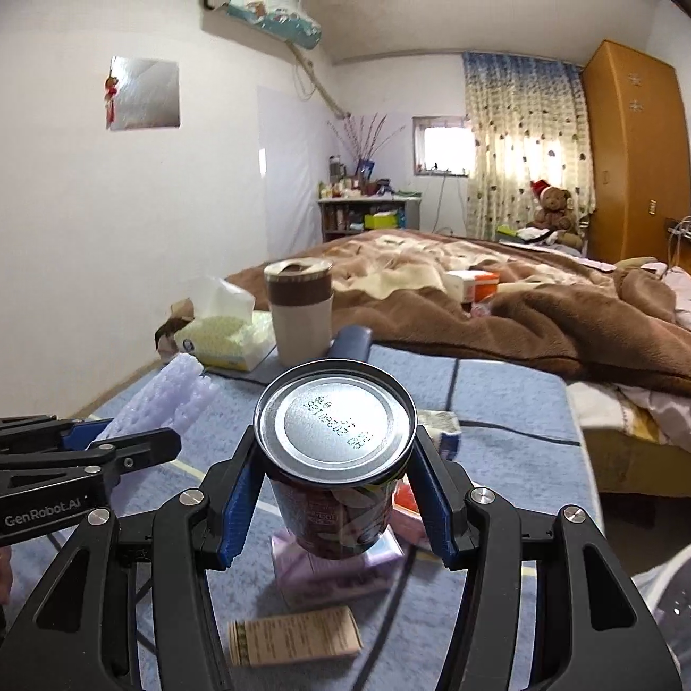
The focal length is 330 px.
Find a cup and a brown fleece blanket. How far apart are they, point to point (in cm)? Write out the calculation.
Cup: at (300, 288), depth ≈ 38.4 cm
Brown fleece blanket: at (589, 325), depth ≈ 50.6 cm
Difference in the image plane ≈ 55.5 cm
Depth difference = 50.6 − 38.4 = 12.2 cm
Total distance = √(difference in the image plane² + depth difference²) = √(55.5² + 12.2²) = 56.8 cm
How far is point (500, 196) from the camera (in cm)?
208.2
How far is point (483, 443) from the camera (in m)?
0.287
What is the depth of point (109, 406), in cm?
36.6
